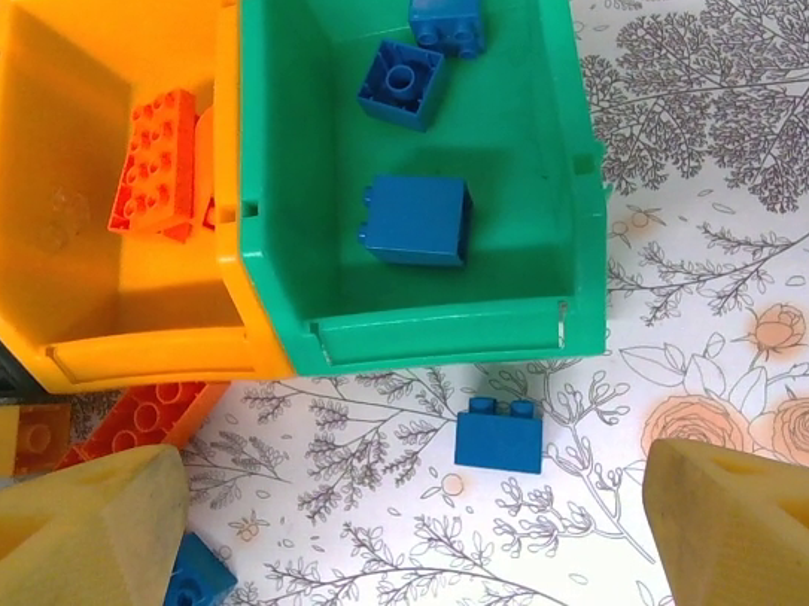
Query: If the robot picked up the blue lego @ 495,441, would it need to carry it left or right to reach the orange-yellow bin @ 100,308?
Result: Left.
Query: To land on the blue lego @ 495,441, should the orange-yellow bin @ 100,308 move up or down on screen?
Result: Down.
